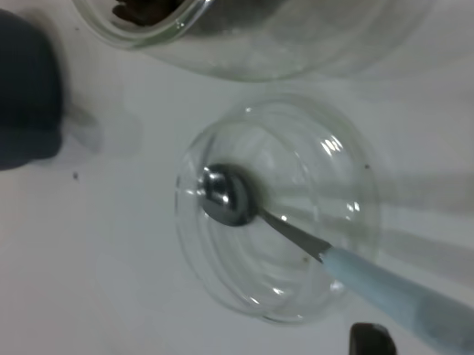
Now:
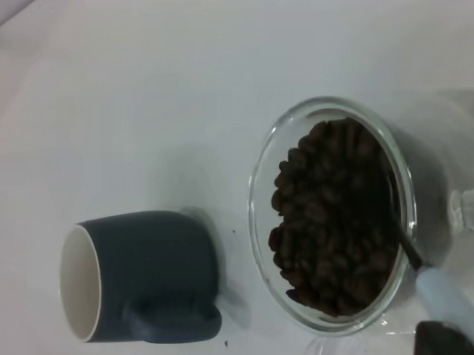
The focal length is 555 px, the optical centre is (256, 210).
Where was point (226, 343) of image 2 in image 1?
[75, 175]
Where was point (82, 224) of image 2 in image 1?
out of view
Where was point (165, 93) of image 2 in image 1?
out of view
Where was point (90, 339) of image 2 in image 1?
out of view
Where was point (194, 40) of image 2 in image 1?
out of view
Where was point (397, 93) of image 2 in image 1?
out of view
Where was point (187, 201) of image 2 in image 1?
[21, 3]
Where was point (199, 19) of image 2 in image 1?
out of view
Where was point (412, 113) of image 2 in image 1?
out of view
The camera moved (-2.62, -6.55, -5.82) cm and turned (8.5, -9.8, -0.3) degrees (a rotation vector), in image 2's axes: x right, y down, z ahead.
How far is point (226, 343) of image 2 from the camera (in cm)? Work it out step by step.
Match in image 1: (75, 175)
Lens distortion: small
Without the rotation = (75, 175) rotated by (-8.5, 9.8, 0.3) degrees = (175, 257)
Shift in y = 257 - 343 = -86 px
Pixels from centre = 257 - 210 = 47 px
Depth = (focal length * move down - pixels from centre * move ahead) / shift = (555 * (-6.55) - 47 * (-5.82)) / (-86) = (-3635.25 - (-273.54)) / (-86) = -3361.71 / (-86) = 39.1 cm
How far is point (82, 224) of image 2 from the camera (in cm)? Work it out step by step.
Match in image 1: out of view, so can't triangulate
Depth: about 36.8 cm
